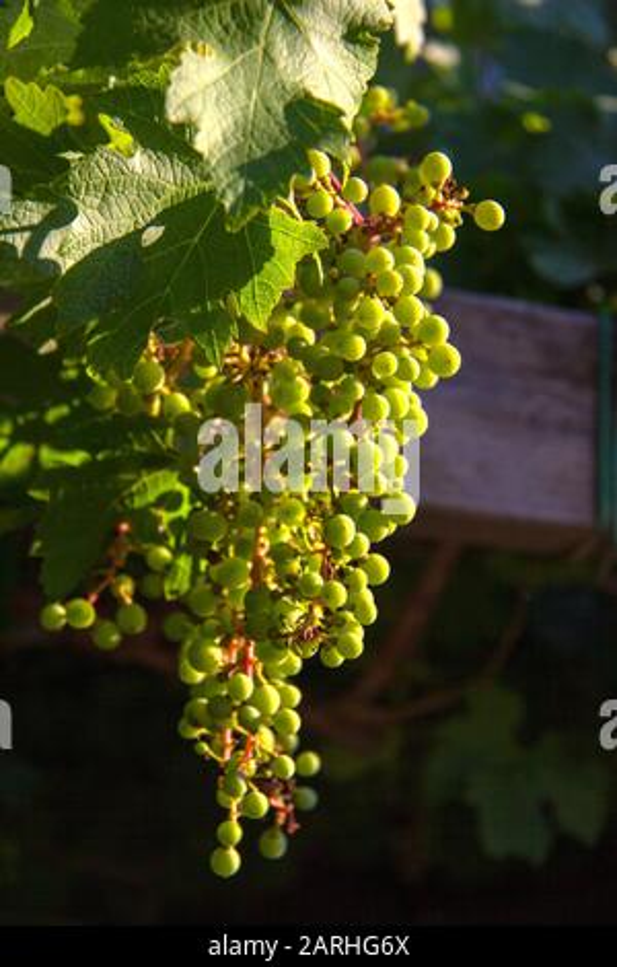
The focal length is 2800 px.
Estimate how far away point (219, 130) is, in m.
0.713
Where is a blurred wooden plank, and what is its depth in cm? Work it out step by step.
Location: (513, 426)
Opposite edges: (502, 544), (525, 303)
Size in the image = √((525 - 502)² + (544 - 303)²) = 242 px
Physical size ≈ 9.7 cm
Depth = focal length · physical size / size in the image = 2800 · 9.7 / 242 = 112.2 cm
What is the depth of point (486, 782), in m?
1.322
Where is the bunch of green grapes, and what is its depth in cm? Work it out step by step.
Location: (288, 533)
Opposite edges: (214, 867), (375, 95)
Size in the image = √((375 - 214)² + (867 - 95)²) = 789 px
Physical size ≈ 22.1 cm
Depth = focal length · physical size / size in the image = 2800 · 22.1 / 789 = 78.4 cm
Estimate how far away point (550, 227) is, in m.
1.283
